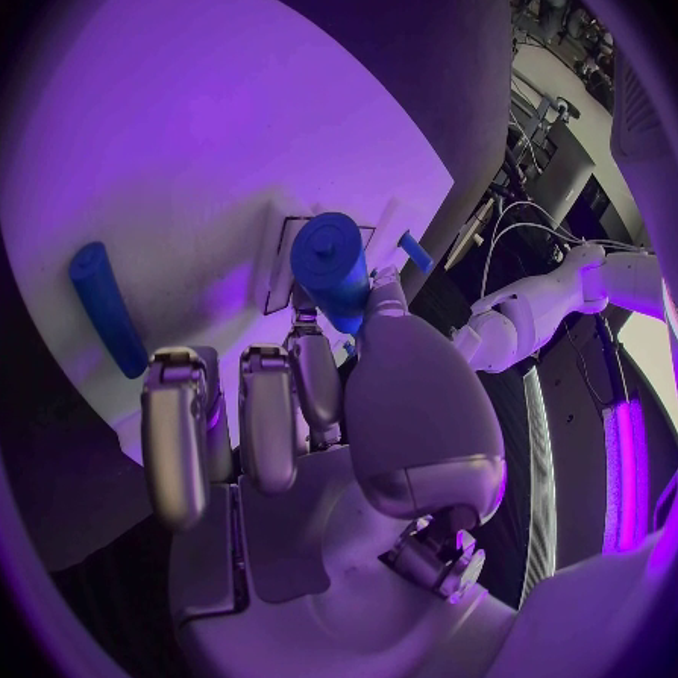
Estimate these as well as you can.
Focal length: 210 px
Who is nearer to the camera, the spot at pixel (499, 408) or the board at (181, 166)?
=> board at (181, 166)
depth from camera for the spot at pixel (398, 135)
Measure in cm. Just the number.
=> 10.8
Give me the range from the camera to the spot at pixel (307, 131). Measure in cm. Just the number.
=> 7.2
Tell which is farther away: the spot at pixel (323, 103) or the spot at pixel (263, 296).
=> spot at pixel (263, 296)
